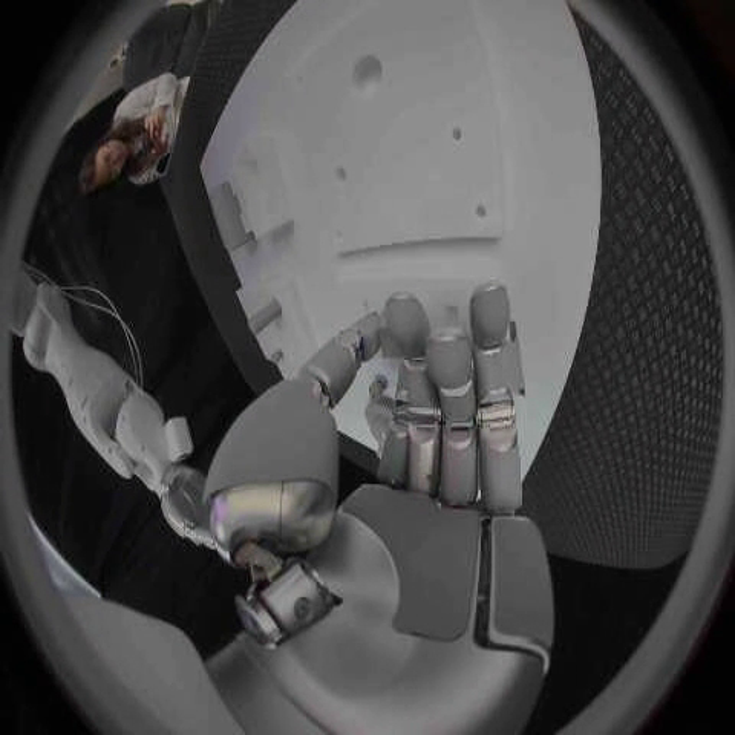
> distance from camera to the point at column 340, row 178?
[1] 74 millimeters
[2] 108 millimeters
[2]
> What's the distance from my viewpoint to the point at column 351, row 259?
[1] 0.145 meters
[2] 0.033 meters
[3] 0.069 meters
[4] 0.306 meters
[1]
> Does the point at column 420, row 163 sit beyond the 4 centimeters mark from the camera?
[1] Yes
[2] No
[1]
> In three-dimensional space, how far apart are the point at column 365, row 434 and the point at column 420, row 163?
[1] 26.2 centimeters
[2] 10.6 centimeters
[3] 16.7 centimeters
[1]
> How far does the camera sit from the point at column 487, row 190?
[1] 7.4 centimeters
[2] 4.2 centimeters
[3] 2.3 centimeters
[1]
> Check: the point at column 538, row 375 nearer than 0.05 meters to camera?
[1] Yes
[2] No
[2]
